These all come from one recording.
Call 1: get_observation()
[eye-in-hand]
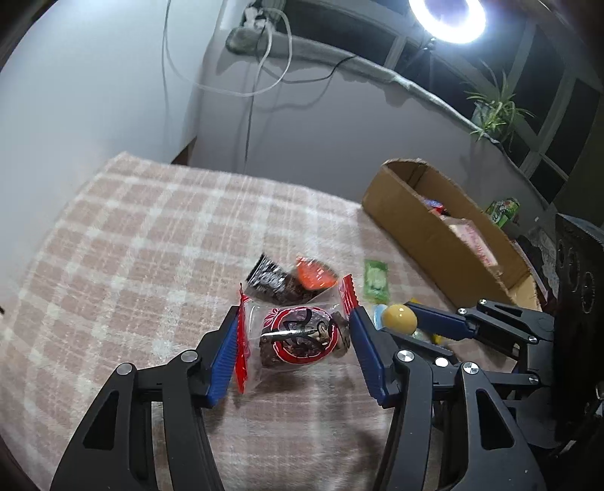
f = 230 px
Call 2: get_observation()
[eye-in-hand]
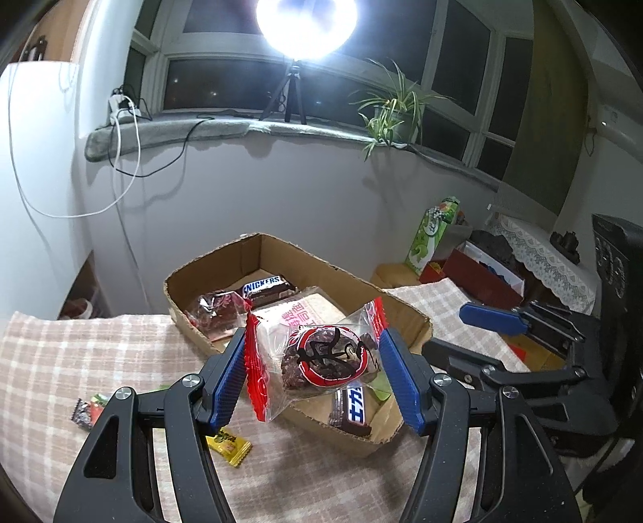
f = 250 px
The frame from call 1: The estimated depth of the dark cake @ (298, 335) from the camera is 96 mm.
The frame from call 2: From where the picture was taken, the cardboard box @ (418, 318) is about 259 mm away.
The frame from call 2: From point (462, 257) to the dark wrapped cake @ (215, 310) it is 751 mm.
